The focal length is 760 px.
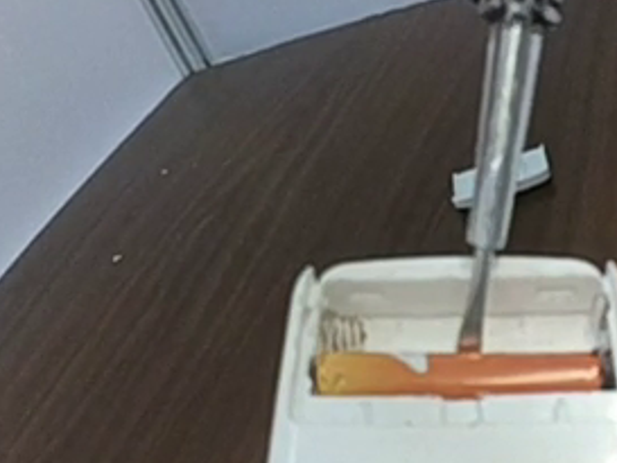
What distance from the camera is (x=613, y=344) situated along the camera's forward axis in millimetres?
105

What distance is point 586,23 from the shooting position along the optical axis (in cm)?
47.0

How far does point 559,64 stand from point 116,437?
1.090 ft

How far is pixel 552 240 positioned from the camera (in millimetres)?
314

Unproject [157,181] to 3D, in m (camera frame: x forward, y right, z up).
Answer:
(0.603, -0.122, 0.039)

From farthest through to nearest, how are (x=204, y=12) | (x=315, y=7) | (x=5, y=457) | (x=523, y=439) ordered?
(x=204, y=12) > (x=315, y=7) > (x=5, y=457) > (x=523, y=439)

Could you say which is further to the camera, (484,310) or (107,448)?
(107,448)

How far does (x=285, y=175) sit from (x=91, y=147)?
1.050 ft

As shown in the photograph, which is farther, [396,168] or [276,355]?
[396,168]

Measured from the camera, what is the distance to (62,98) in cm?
72.0

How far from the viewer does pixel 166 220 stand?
53.3cm

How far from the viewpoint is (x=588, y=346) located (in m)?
0.112

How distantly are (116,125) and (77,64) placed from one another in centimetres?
7.5

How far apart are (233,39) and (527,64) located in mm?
764

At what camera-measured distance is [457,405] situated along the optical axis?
102 millimetres

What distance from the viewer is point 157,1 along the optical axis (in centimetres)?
82.4

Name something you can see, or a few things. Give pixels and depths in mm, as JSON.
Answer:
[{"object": "orange battery", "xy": [462, 373], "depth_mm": 107}, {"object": "screwdriver", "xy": [498, 145], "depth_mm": 114}]

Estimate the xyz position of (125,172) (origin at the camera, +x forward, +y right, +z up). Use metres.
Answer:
(0.658, -0.162, 0.051)
